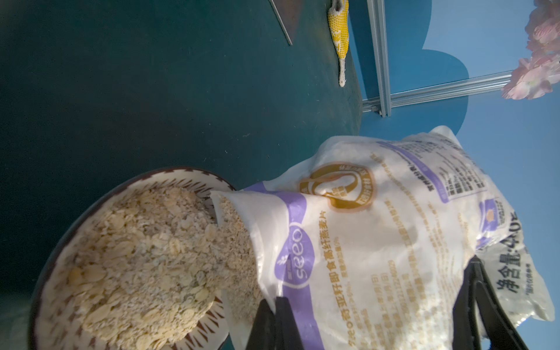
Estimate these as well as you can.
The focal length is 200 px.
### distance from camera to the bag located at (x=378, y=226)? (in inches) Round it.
4 inches

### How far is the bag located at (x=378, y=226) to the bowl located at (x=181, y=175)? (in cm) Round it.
10 centimetres

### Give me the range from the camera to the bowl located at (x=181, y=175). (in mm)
103 millimetres

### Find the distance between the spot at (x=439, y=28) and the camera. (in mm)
496 millimetres

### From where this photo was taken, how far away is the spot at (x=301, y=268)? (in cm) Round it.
9 centimetres

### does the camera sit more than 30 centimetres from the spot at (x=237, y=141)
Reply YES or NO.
NO

